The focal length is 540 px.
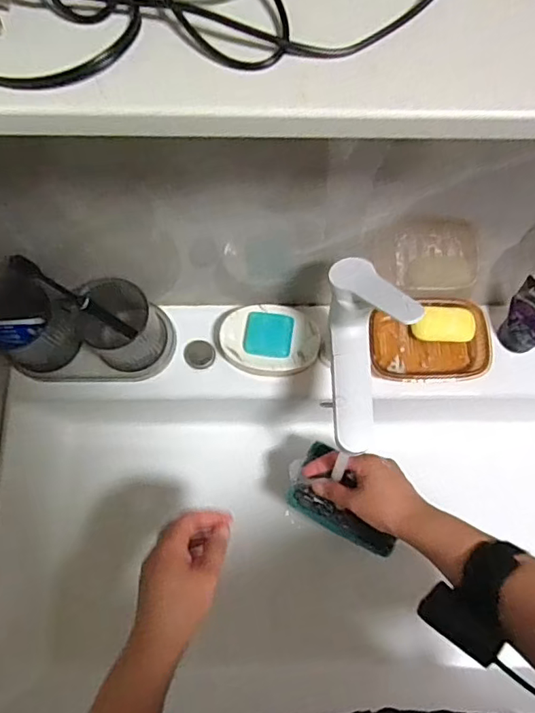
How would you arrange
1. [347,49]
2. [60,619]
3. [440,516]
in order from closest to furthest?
[347,49] < [440,516] < [60,619]

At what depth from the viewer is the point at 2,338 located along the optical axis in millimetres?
607

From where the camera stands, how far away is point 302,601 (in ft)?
2.321

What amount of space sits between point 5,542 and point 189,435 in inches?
9.87

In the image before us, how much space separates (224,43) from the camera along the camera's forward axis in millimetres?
232

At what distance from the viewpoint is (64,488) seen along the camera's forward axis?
70.5 centimetres

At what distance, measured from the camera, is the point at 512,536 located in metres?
0.744

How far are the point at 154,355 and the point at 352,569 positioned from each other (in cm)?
38.0

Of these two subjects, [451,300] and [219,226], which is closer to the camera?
[451,300]

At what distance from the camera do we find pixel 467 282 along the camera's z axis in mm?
647

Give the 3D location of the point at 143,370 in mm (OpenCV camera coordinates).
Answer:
(-149, 19, 672)

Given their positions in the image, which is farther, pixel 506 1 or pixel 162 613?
pixel 162 613

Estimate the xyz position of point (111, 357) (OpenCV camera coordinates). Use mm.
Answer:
(-183, 3, 658)

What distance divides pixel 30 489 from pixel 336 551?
39.6cm

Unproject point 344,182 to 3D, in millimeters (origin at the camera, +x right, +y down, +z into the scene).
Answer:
(87, -192, 614)

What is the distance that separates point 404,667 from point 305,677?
131 millimetres

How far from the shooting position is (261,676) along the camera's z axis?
0.685 metres

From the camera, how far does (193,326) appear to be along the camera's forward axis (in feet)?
2.238

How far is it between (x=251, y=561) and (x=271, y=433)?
175 millimetres

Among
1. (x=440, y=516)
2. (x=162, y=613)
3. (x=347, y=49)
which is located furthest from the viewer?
(x=440, y=516)

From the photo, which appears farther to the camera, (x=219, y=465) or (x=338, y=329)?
(x=219, y=465)

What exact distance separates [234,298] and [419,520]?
0.341 meters

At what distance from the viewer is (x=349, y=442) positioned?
49.5cm
